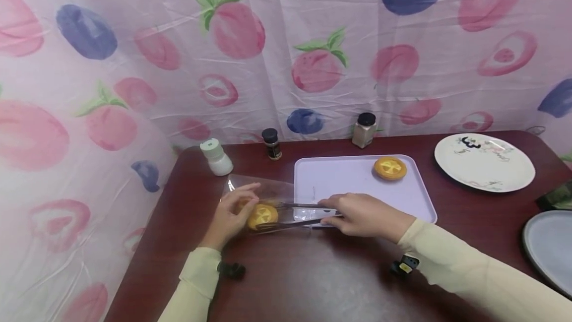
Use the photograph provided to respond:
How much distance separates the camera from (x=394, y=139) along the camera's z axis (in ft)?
2.24

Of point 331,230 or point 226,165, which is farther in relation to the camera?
point 226,165

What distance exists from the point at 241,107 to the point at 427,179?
0.49m

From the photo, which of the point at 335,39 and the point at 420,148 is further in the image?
the point at 420,148

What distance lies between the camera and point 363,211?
0.38m

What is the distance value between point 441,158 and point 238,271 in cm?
55.5

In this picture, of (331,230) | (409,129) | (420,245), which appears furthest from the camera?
(409,129)

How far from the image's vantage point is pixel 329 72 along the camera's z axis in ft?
1.71

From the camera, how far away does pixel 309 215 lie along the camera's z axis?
20.89 inches

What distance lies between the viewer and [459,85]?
1.800 ft

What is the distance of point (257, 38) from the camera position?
1.536ft

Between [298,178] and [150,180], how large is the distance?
0.38 meters

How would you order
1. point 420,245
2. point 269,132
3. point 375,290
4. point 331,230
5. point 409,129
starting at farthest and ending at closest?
point 409,129, point 269,132, point 331,230, point 375,290, point 420,245

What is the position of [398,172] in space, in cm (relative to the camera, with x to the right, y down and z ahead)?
(26.6, 3.0, 56.5)

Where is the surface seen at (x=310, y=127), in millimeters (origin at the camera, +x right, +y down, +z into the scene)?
(68, -104, 662)

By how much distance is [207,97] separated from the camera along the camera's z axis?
58.4 centimetres

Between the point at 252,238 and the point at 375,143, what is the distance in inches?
17.53

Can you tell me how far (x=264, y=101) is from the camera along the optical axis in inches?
23.22

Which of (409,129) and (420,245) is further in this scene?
(409,129)

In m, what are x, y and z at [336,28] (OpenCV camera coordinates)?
(0.092, -0.269, 0.443)

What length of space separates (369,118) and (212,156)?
0.41 metres

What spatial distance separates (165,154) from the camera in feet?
2.21

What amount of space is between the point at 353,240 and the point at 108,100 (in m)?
0.59
